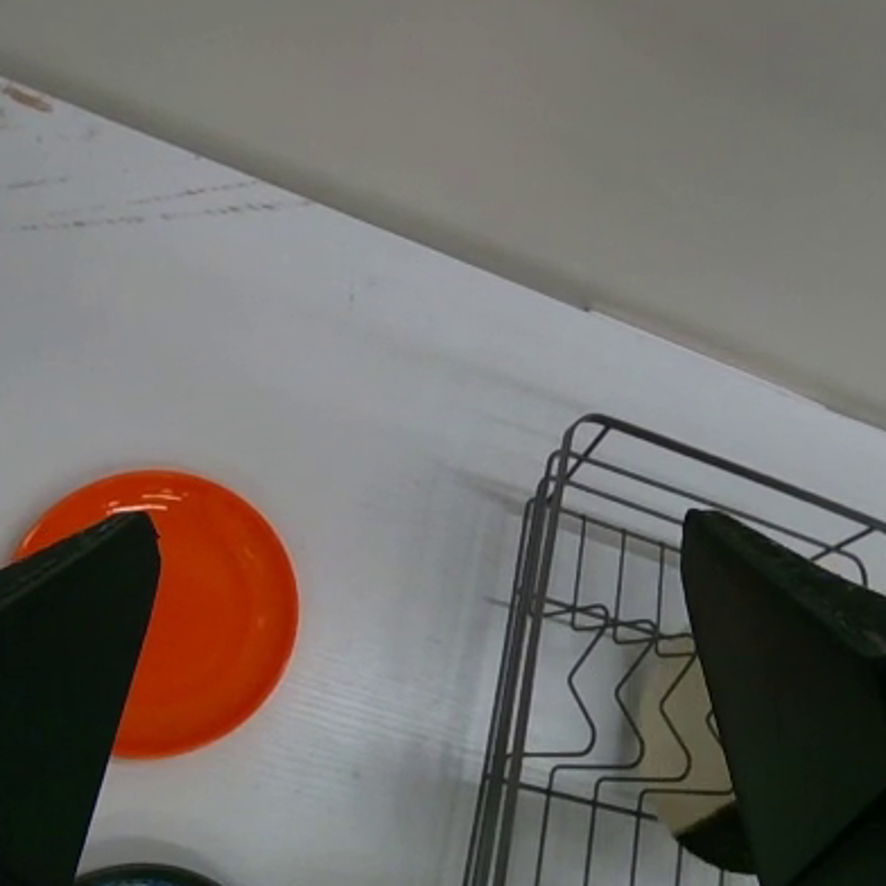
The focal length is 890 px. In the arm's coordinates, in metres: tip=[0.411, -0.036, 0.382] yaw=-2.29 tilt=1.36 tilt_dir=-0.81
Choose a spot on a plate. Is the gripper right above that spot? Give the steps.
Plate: pixel (227, 602)
Spot straight below the gripper: (171, 749)
Error right in the picture ~ 0.020 m
Error up in the picture ~ 0.079 m
Picture right, in the arm's axes = (cos(yaw), sin(yaw)) = (cos(-2.29), sin(-2.29)) = (-0.659, -0.752)
Picture up, in the arm's axes = (-sin(yaw), cos(yaw)) = (0.752, -0.659)
Move = error right * picture right + error up * picture up = 0.020 * (-0.659, -0.752) + 0.079 * (0.752, -0.659) = (0.046, -0.067) m
Goal = tip + move = (0.411, -0.036) + (0.046, -0.067) = (0.457, -0.103) m
Distance to move = sqrt(0.046**2 + (-0.067)**2) = 0.081 m
Lined up (within 0.02 m)? 0.081 >= 0.02, so no
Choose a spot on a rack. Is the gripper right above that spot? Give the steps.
Rack: pixel (579, 878)
Spot straight below the gripper: (171, 749)
Error right in the picture ~ 0.237 m
Error up in the picture ~ -0.061 m
Picture right, in the arm's axes = (cos(yaw), sin(yaw)) = (cos(-2.29), sin(-2.29)) = (-0.659, -0.752)
Picture up, in the arm's axes = (-sin(yaw), cos(yaw)) = (0.752, -0.659)
Move = error right * picture right + error up * picture up = 0.237 * (-0.659, -0.752) + (-0.061) * (0.752, -0.659) = (-0.202, -0.138) m
Goal = tip + move = (0.411, -0.036) + (-0.202, -0.138) = (0.209, -0.174) m
Distance to move = sqrt((-0.202)**2 + (-0.138)**2) = 0.245 m
Lined up (within 0.02 m)? 0.245 >= 0.02, so no
